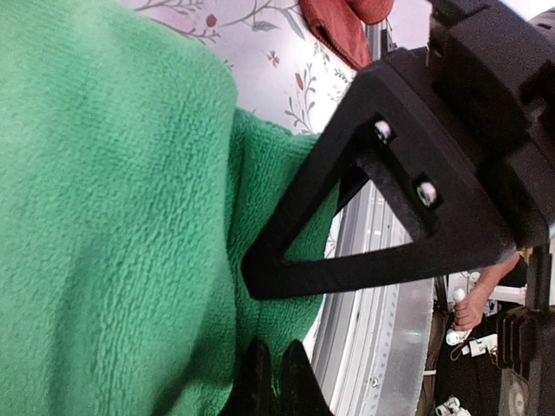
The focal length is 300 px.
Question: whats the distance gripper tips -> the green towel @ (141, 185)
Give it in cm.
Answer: 7.1 centimetres

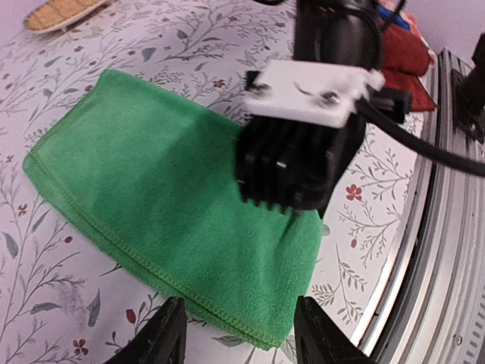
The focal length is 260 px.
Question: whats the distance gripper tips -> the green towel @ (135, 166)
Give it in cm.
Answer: 15.5 centimetres

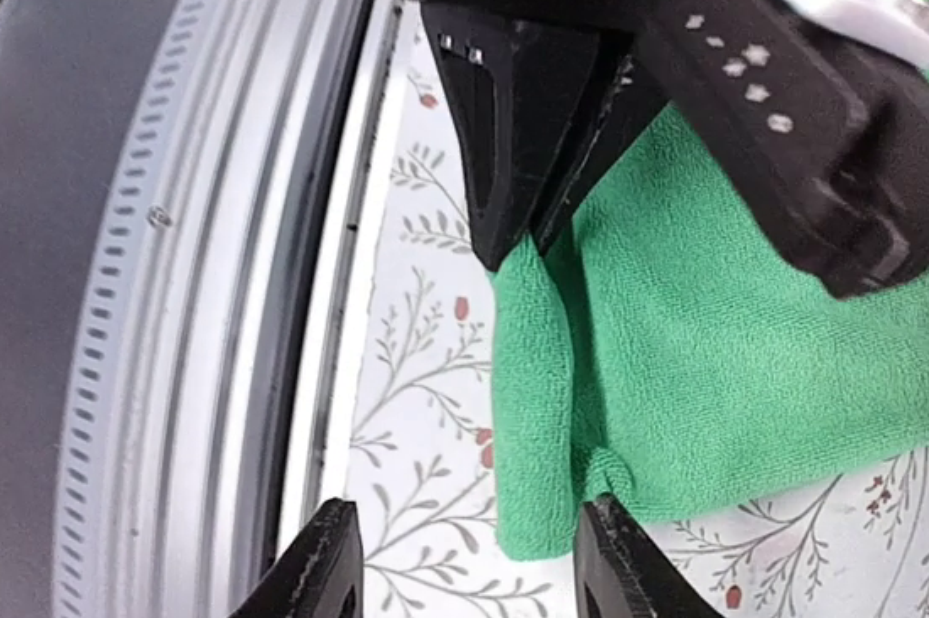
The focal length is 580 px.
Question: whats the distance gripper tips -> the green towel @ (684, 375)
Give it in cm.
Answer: 9.2 centimetres

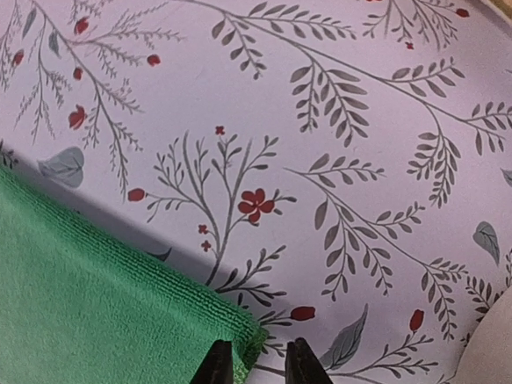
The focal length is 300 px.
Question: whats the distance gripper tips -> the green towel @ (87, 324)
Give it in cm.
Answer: 8.0 centimetres

